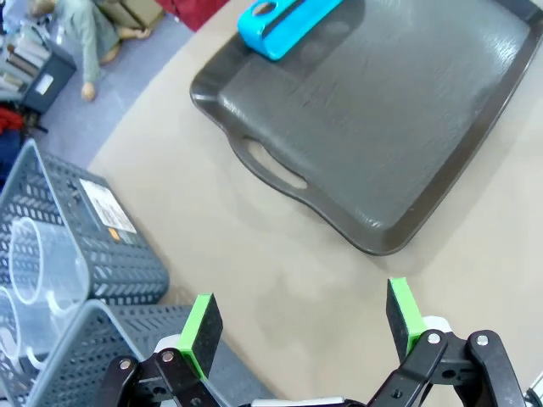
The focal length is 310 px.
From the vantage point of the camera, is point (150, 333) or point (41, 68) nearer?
point (150, 333)

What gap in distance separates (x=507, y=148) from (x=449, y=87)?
87mm

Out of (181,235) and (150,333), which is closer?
(150,333)

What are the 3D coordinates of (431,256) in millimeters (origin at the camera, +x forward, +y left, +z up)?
(253, -143, -44)

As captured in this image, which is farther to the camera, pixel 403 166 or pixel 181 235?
pixel 181 235

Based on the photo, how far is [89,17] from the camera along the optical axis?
1.484m

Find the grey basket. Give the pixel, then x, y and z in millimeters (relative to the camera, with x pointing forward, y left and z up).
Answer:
(110, 246), at (268, 157, -37)

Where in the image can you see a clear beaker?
(38, 263)

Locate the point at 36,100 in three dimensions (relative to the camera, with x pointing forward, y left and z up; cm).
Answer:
(193.1, 200.7, 91.1)

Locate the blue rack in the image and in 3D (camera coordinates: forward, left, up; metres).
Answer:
(284,19), at (0.284, -0.011, 0.200)

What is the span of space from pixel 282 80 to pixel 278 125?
0.056 meters

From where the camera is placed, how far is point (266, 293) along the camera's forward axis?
0.295 metres

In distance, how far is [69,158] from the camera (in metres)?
1.813

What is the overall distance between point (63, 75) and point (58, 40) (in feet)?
1.425

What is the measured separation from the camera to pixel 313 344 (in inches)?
10.74

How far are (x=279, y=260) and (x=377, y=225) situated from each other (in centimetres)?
9.9

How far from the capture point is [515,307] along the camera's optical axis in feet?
0.713

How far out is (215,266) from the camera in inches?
12.46

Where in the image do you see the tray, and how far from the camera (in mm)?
[382, 127], 281 mm

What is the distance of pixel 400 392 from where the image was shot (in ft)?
0.226

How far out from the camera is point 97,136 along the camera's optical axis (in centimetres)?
174.1
